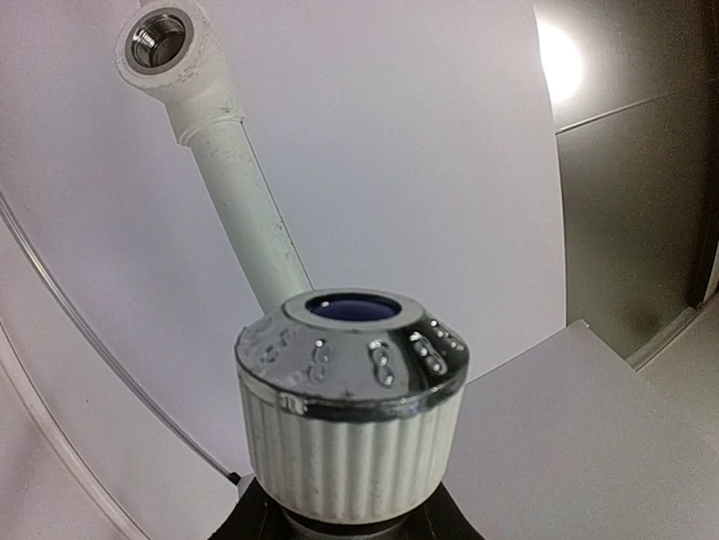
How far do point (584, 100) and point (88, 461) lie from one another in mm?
1089

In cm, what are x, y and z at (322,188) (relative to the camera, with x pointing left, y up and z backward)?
(4.2, 11.3, -57.4)

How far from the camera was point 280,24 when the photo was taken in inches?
17.86

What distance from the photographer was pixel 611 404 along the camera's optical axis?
662mm

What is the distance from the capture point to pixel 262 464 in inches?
2.37

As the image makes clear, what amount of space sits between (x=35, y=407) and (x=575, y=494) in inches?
34.97

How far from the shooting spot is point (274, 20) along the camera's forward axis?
44.9cm

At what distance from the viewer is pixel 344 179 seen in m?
0.577

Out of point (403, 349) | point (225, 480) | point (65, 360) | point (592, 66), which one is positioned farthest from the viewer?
point (225, 480)

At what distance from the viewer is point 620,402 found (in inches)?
25.81

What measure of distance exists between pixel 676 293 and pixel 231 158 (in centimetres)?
166.2

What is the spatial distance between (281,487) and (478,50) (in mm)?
649

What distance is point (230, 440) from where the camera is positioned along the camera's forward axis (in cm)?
75.7

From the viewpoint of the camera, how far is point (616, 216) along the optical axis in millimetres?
832

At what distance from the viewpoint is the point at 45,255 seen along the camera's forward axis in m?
0.479

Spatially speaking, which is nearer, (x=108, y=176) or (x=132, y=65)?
(x=132, y=65)

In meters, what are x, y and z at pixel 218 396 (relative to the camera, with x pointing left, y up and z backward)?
(0.259, -0.262, -0.692)

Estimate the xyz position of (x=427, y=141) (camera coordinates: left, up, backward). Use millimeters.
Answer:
(-123, 194, -583)

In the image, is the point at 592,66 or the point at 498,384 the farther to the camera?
the point at 498,384

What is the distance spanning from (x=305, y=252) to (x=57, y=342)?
0.419 metres

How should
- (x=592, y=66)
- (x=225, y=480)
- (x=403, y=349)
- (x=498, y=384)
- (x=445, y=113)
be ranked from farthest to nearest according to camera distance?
(x=498, y=384) > (x=225, y=480) > (x=592, y=66) > (x=445, y=113) > (x=403, y=349)

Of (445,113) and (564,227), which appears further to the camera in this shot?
(564,227)

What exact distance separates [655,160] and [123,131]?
121.2 cm
